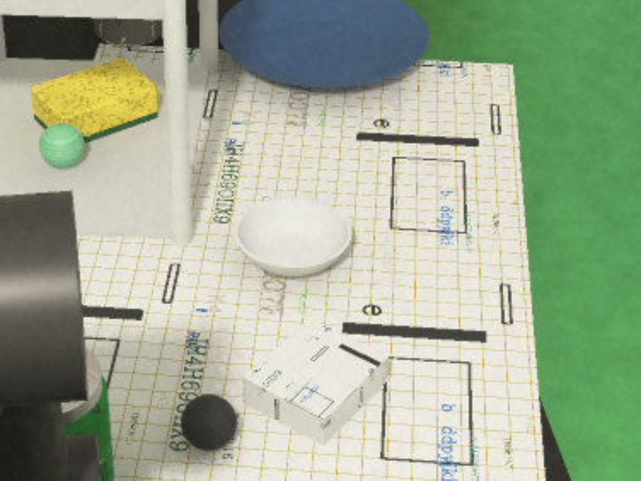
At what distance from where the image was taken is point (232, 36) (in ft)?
4.877

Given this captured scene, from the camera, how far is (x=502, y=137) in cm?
139.1

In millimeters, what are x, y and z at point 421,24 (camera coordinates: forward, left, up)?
(1504, -101, 215)

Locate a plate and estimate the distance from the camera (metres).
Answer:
(324, 34), 1.523 metres

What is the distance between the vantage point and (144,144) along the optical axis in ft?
4.449

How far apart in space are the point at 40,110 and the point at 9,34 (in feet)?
0.638

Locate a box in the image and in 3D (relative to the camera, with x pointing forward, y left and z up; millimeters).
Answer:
[316,381], at (1086, 3, -101)

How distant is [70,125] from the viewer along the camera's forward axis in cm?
131.2

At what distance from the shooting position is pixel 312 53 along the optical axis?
1.493 metres

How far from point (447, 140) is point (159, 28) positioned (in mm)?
326

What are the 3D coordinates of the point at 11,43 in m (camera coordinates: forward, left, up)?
(1.508, 0.312, 0.199)

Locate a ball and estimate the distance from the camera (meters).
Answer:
[208,422], 1.040 meters

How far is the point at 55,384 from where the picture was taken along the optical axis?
0.661 m

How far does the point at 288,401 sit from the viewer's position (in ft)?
3.511

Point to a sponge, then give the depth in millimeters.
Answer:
(96,99), 1347 millimeters

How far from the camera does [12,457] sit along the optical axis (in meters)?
0.740
